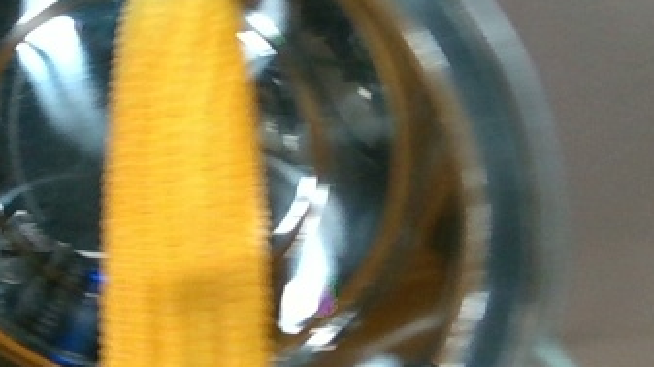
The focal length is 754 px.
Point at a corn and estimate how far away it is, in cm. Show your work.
Location: (181, 220)
Edge pixels: (101, 234), (268, 234)
Span in the image = 268 − 101 = 167 px
Physical span ≈ 5.1 cm
Distance from the camera = focal length × physical span / span in the image = 754 × 5.1 / 167 = 23.0 cm
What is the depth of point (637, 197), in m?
0.32
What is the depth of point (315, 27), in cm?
24.7
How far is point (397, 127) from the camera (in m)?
0.24
